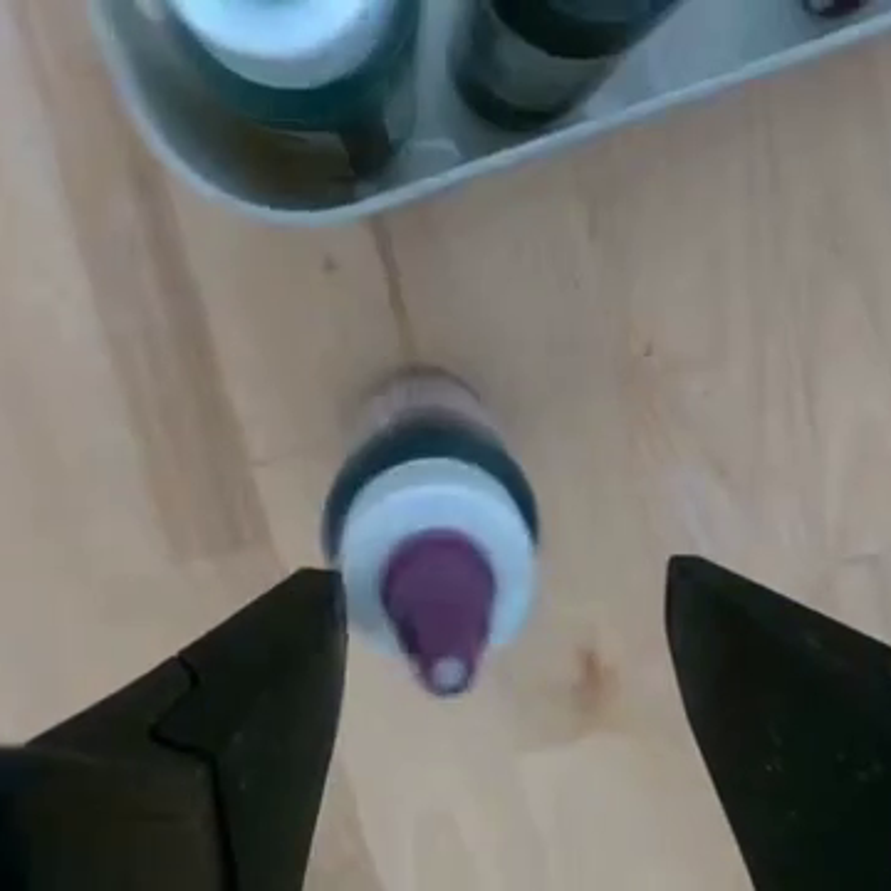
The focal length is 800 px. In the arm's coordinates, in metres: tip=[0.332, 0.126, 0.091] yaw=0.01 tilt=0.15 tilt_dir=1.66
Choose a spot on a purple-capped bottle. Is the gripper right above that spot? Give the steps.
Purple-capped bottle: at (431, 508)
Where the gripper would land: (509, 584)
Error right in the picture ≈ -0.011 m
Error up in the picture ≈ 0.010 m
Picture right, in the arm's axes = (cos(yaw), sin(yaw)) = (cos(0.01), sin(0.01)) = (1.000, 0.010)
Picture up, in the arm's axes = (-sin(yaw), cos(yaw)) = (-0.010, 1.000)
Move = error right × picture right + error up × picture up = -0.011 × (1.000, 0.010) + 0.010 × (-0.010, 1.000) = (-0.011, 0.010) m
Goal = tip + move = (0.332, 0.126) + (-0.011, 0.010) = (0.321, 0.136) m
Length of the move = √((-0.011)² + 0.010²) = 0.015 m
Lined up (within 0.02 m)? 0.015 < 0.02, so yes
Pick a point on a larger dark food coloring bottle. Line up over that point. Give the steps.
Larger dark food coloring bottle: at (275, 38)
Where the gripper would land: (509, 584)
Error right in the picture ≈ -0.029 m
Error up in the picture ≈ 0.068 m
Picture right, in the arm's axes = (cos(yaw), sin(yaw)) = (cos(0.01), sin(0.01)) = (1.000, 0.010)
Picture up, in the arm's axes = (-sin(yaw), cos(yaw)) = (-0.010, 1.000)
Move = error right × picture right + error up × picture up = -0.029 × (1.000, 0.010) + 0.068 × (-0.010, 1.000) = (-0.030, 0.068) m
Goal = tip + move = (0.332, 0.126) + (-0.030, 0.068) = (0.302, 0.194) m
Length of the move = √((-0.030)² + 0.068²) = 0.074 m
Lined up to begin with (within 0.02 m)? 0.074 ≥ 0.02, so no
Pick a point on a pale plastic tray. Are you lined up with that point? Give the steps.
Pale plastic tray: at (728, 40)
Where the gripper would land: (509, 584)
Error right in the picture ≈ 0.056 m
Error up in the picture ≈ 0.094 m
Picture right, in the arm's axes = (cos(yaw), sin(yaw)) = (cos(0.01), sin(0.01)) = (1.000, 0.010)
Picture up, in the arm's axes = (-sin(yaw), cos(yaw)) = (-0.010, 1.000)
Move = error right × picture right + error up × picture up = 0.056 × (1.000, 0.010) + 0.094 × (-0.010, 1.000) = (0.055, 0.095) m
Goal = tip + move = (0.332, 0.126) + (0.055, 0.095) = (0.387, 0.221) m
Length of the move = √(0.055² + 0.095²) = 0.110 m
Lined up (within 0.02 m)? 0.110 ≥ 0.02, so no
